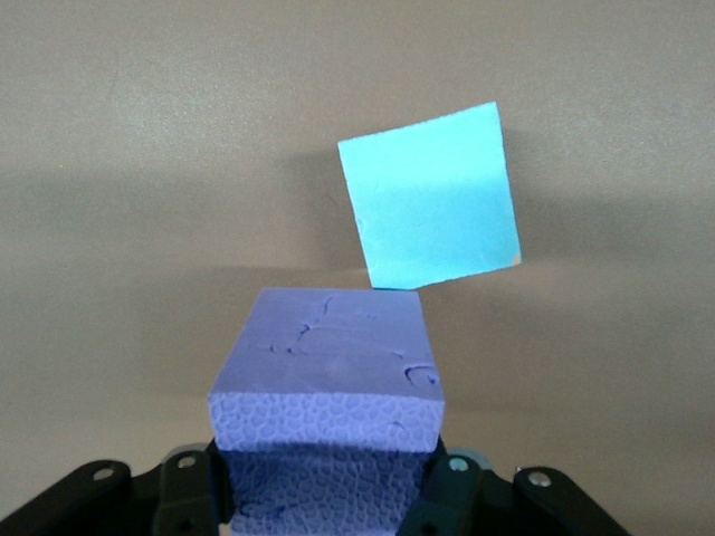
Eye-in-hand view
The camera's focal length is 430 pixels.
Input: Does the blue block at pixel (428,183) measure less than 10 centimetres from side to side?
Output: Yep
Input: From where this photo was taken, how far away is the blue block at pixel (428,183)?
Output: It's roughly 16.0 centimetres from the lens.
